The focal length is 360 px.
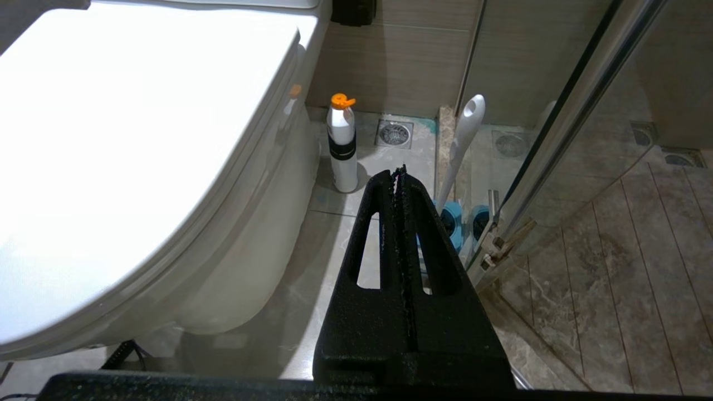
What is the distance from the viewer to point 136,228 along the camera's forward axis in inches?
13.22

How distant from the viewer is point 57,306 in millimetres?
303

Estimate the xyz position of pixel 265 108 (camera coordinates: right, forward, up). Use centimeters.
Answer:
(-11.1, 43.5, 11.2)

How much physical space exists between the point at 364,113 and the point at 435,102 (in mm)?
198

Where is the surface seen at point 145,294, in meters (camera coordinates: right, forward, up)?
(-0.202, 0.337, -0.091)

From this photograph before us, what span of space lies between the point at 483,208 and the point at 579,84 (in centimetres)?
26.1

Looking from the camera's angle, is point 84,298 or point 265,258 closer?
point 84,298

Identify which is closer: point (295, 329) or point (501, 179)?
point (501, 179)

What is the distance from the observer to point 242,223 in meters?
0.448

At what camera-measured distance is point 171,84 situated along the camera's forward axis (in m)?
0.450

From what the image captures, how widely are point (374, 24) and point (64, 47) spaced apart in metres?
0.576

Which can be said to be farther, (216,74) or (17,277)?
(216,74)

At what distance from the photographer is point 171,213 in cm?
34.1

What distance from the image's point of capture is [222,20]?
0.530 metres

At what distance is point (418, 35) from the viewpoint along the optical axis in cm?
80.4

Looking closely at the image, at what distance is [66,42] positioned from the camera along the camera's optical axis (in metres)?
0.521

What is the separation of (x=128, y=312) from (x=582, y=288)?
0.768 meters
